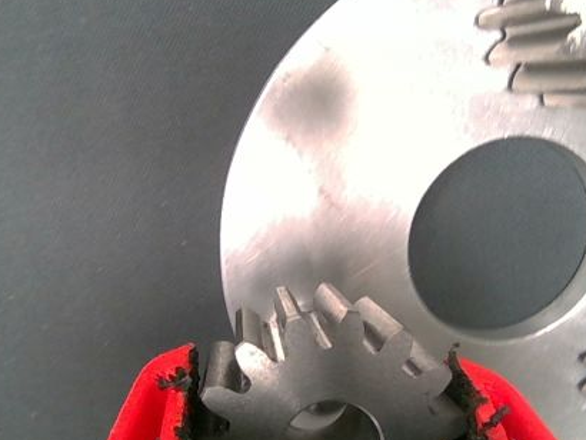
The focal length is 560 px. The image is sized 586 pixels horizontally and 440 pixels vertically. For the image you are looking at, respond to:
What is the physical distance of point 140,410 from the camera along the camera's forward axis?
76mm

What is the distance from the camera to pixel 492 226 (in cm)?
14.7

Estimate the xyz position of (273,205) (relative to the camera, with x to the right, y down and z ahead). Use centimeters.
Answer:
(-0.5, -0.3, 13.3)

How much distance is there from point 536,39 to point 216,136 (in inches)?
2.81

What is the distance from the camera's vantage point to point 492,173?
144 mm

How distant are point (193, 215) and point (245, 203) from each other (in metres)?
0.013

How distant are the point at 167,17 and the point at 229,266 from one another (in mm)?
59

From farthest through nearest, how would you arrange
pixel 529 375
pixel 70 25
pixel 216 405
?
pixel 529 375
pixel 70 25
pixel 216 405

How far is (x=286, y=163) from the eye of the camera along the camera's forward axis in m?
0.132

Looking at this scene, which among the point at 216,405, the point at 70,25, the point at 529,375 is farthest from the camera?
the point at 529,375

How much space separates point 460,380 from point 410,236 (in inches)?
2.40

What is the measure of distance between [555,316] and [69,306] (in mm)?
127

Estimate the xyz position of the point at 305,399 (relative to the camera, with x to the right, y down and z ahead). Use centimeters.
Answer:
(0.2, 2.6, 8.1)

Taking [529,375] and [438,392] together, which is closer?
[438,392]

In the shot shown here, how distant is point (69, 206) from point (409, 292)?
87 mm

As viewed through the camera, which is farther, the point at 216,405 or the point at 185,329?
the point at 185,329

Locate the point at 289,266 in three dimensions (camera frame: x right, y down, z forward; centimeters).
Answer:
(-0.1, 1.1, 13.7)

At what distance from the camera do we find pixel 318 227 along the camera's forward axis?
0.445 feet

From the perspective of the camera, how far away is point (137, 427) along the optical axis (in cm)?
7.4

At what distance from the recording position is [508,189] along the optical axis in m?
0.146

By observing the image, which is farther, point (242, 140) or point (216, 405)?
point (242, 140)

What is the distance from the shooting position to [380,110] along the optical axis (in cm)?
13.2

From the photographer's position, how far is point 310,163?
0.132 meters
